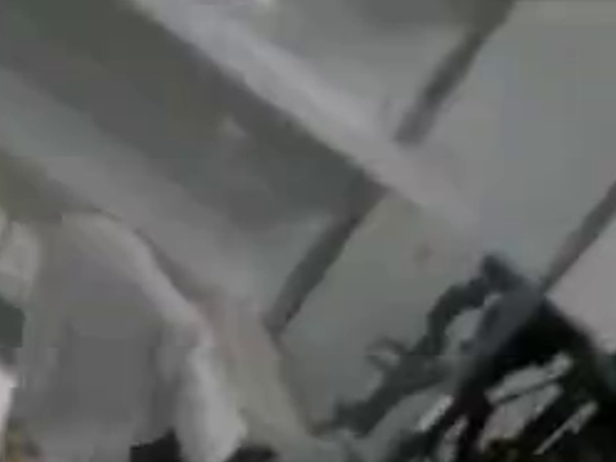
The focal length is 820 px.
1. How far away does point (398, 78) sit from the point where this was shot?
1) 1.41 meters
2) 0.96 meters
1)
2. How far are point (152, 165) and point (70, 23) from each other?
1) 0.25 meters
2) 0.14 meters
1)
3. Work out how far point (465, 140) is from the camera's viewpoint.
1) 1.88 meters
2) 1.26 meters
2)
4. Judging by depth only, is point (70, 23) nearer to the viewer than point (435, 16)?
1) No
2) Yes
2)
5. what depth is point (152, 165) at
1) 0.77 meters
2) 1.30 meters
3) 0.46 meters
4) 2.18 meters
2)
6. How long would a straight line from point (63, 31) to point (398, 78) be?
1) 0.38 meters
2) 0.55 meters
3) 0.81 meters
2)
